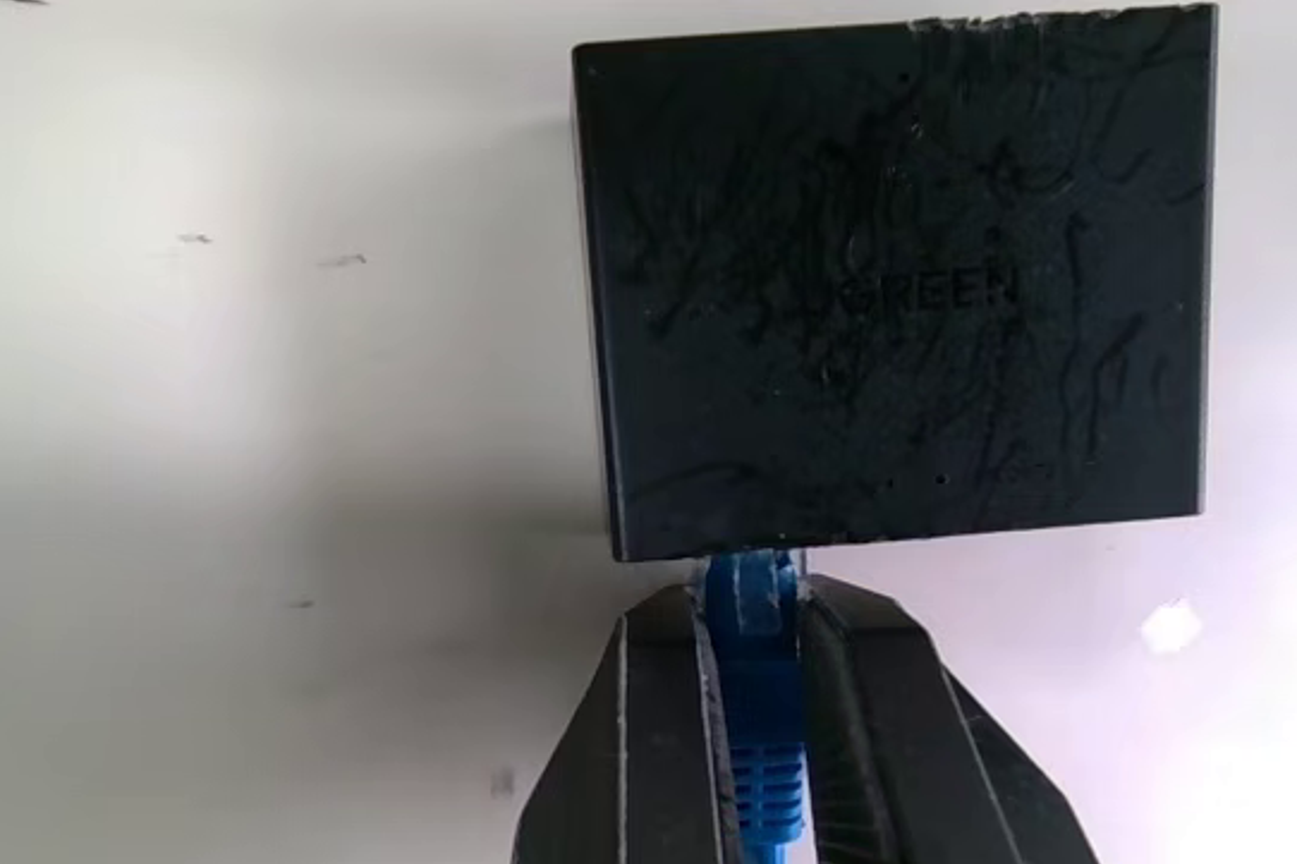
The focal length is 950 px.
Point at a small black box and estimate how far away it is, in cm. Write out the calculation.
Location: (893, 271)
Opposite edges: (593, 304), (1208, 260)
Span in the image = √((1208 - 593)² + (304 - 260)²) = 617 px
True span ≈ 4.7 cm
Distance = focal length · true span / span in the image = 950 · 4.7 / 617 = 7.2 cm
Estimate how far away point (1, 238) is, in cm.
9.0
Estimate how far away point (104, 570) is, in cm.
9.6
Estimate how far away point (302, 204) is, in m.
0.092
